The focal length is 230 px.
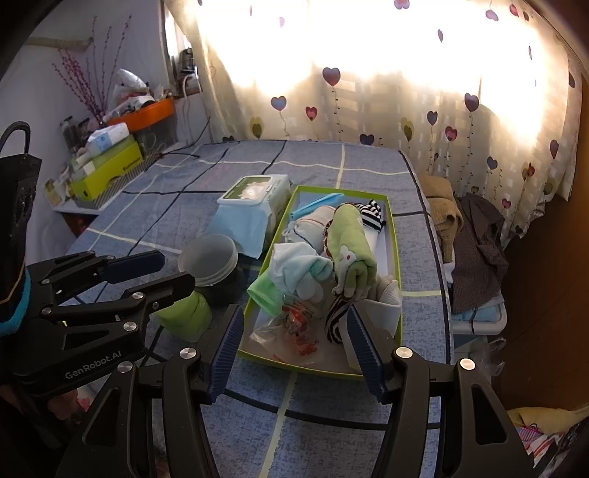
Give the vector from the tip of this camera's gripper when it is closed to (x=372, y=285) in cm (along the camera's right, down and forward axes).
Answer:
(7.1, -0.4, 6.8)

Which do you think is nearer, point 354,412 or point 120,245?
point 354,412

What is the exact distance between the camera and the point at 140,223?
0.40 m

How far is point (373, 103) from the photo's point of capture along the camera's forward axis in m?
0.53

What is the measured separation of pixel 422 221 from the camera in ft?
1.06

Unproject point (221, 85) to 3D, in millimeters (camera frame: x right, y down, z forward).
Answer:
(-232, -529, 560)

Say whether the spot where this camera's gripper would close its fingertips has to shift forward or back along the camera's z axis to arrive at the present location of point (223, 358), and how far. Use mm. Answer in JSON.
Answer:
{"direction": "back", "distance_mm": 50}

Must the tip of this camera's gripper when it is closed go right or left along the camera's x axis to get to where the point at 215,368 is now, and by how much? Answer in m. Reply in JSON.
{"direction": "left", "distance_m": 0.029}

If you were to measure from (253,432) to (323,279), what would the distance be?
169 mm

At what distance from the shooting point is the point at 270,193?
0.995 ft

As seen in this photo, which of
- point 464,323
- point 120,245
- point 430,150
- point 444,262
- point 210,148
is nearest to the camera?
point 120,245

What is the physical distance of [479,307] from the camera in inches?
20.05

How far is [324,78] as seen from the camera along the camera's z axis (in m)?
0.55

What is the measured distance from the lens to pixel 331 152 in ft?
1.80

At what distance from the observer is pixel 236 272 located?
245mm

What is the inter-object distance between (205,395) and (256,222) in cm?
22.9

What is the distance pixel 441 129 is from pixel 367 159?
314 mm

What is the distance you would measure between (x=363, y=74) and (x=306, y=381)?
714mm

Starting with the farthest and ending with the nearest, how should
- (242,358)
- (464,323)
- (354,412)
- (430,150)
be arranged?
(430,150), (464,323), (242,358), (354,412)

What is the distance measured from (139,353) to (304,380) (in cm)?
15.8

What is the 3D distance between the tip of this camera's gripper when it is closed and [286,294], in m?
0.10

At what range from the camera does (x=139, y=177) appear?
1.835ft

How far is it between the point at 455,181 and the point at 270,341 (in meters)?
0.83

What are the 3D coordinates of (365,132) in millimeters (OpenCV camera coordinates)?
(220, -359, 601)

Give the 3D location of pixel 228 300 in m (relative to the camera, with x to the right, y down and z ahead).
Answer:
(-0.077, 0.060, 0.258)

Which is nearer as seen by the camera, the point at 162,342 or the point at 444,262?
the point at 162,342

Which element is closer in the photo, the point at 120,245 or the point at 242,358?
the point at 242,358
